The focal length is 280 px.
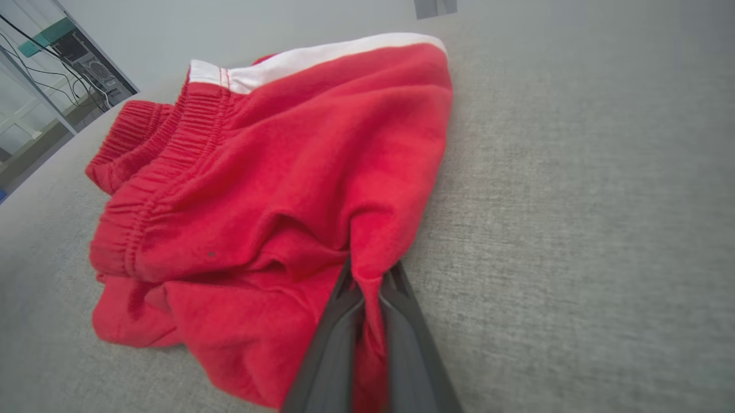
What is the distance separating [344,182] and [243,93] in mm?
92

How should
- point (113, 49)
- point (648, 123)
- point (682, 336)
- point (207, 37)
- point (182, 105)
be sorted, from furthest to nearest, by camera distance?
point (113, 49)
point (207, 37)
point (182, 105)
point (648, 123)
point (682, 336)

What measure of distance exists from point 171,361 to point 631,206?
0.590 feet

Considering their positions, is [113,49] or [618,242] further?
[113,49]

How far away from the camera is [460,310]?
0.290 ft

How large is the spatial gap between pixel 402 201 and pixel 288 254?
0.155 feet

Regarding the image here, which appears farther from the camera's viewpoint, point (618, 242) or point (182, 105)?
point (182, 105)

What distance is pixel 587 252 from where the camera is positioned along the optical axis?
0.085m

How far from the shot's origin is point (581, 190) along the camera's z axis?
0.318 ft

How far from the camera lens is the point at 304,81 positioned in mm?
146

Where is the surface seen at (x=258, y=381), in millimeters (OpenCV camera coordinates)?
(-35, 49, 89)

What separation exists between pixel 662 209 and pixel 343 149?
0.109 m

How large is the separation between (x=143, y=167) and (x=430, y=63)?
0.495 feet

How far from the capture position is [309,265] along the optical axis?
0.109 meters

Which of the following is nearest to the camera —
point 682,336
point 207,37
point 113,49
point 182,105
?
point 682,336

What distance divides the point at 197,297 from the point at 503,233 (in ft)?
0.371

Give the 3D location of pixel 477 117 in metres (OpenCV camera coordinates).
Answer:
(0.052, -0.053, 0.135)

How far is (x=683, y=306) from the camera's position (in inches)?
2.78

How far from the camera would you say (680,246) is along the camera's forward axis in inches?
3.07

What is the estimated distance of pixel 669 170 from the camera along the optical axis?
91 mm

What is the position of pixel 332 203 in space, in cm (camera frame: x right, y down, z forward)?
(-1.4, -0.9, 11.1)

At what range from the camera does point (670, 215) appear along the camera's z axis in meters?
0.083
